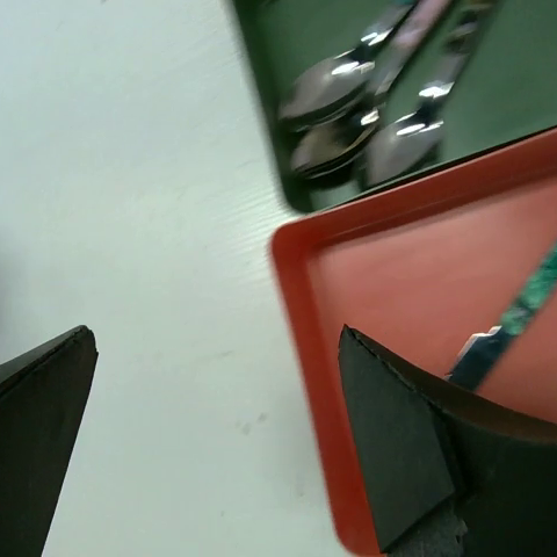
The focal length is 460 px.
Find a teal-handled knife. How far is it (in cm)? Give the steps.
Position in the image: (542, 284)
Opposite edges: (528, 278), (550, 296)
Span in the image = √((550 - 528)² + (296 - 278)²) = 28 px
Physical span ≈ 1.5 cm
Depth = focal length × physical span / span in the image = 460 × 1.5 / 28 = 24.6 cm
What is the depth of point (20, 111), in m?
0.445
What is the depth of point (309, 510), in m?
0.309
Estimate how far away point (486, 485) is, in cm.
6.3
